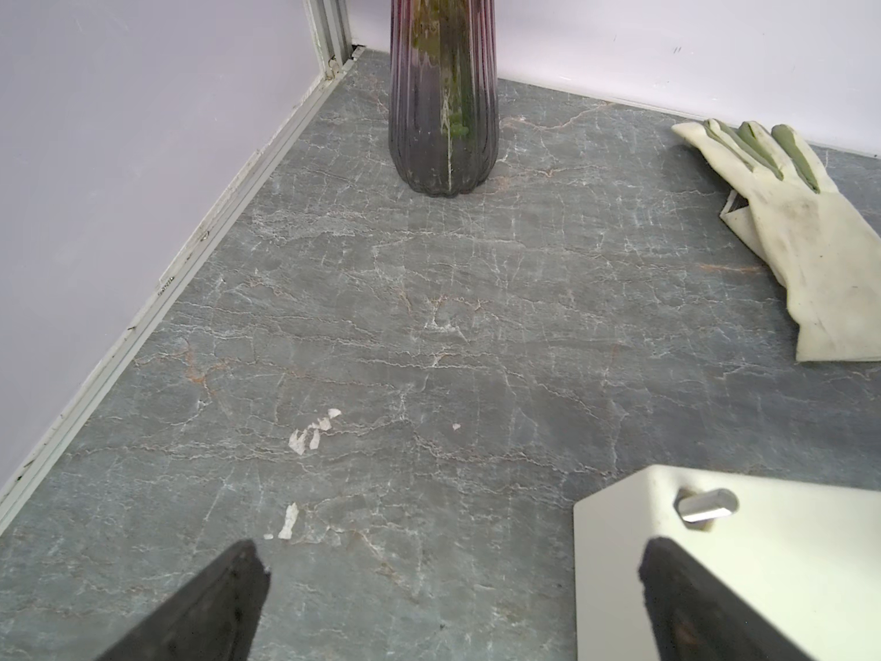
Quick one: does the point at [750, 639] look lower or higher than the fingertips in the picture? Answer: Lower
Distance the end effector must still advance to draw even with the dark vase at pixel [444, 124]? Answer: Roughly 309 millimeters
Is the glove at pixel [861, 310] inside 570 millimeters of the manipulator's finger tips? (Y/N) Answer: Y
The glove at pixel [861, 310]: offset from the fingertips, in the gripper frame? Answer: 327 millimeters right, 28 millimeters down, 220 millimeters forward
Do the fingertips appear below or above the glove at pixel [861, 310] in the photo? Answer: Below
